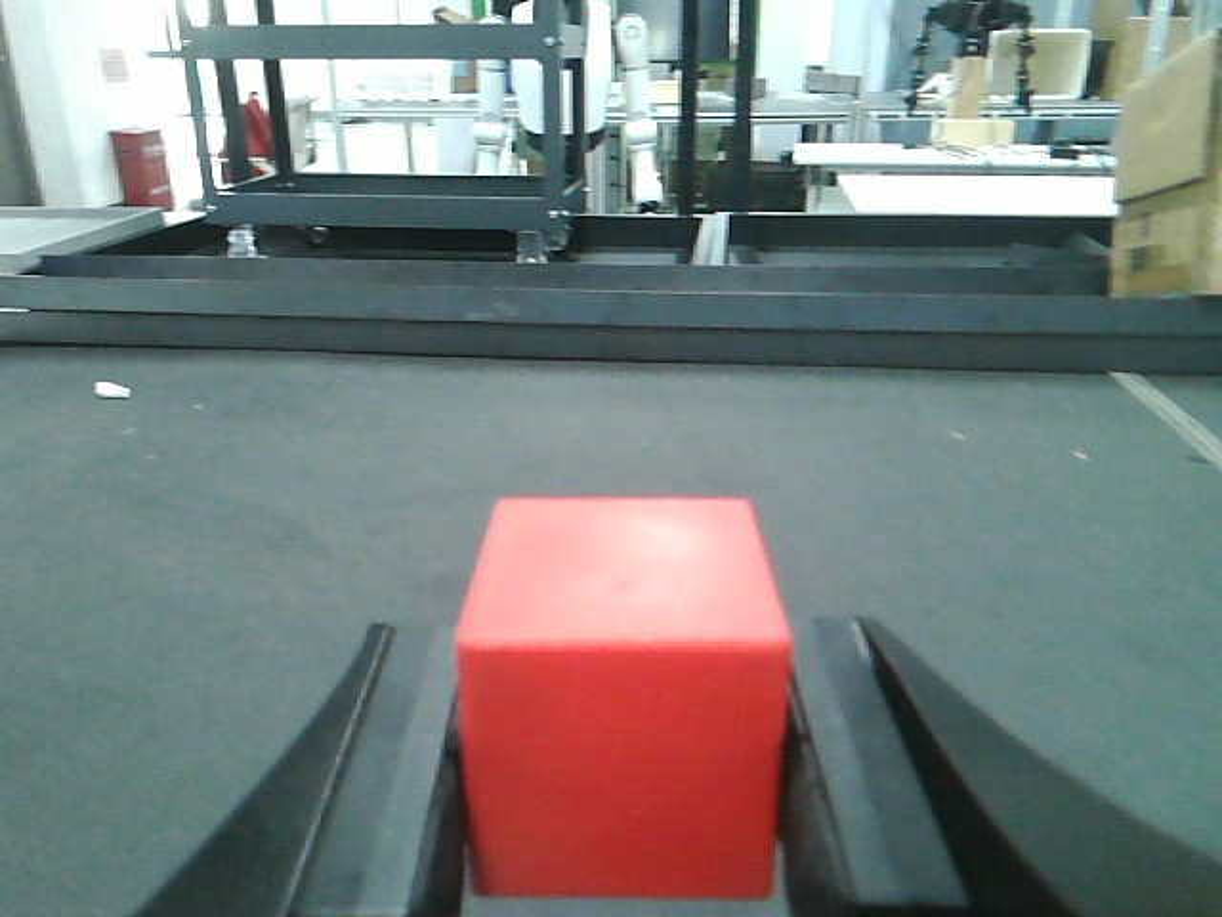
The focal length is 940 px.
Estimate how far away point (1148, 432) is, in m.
0.818
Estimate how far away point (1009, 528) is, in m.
0.672
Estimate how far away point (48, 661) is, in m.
0.552
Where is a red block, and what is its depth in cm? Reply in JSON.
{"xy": [625, 644], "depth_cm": 9.3}
